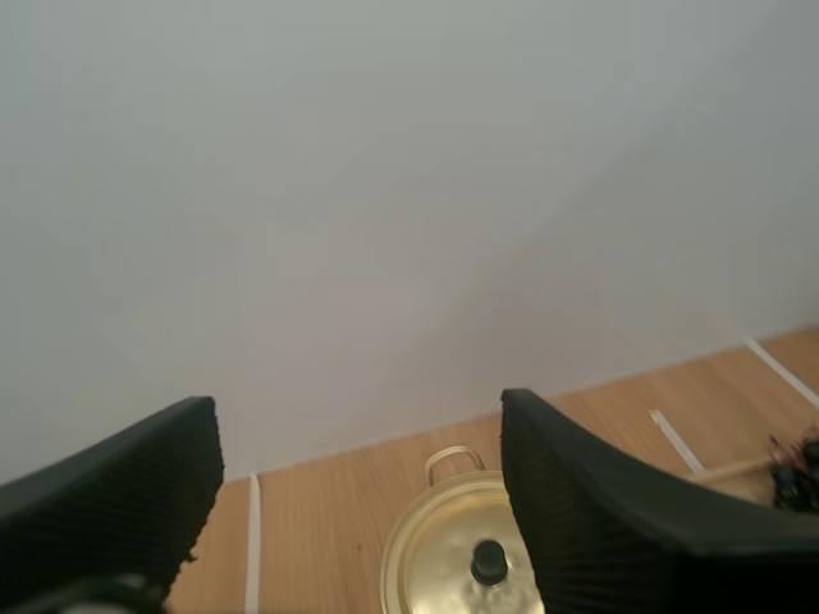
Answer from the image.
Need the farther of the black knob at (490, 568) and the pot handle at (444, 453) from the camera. the pot handle
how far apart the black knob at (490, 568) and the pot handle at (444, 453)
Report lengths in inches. about 7.9 in
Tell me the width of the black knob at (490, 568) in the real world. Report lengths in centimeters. about 2.5 cm
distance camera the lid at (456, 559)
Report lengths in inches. about 15.1 in
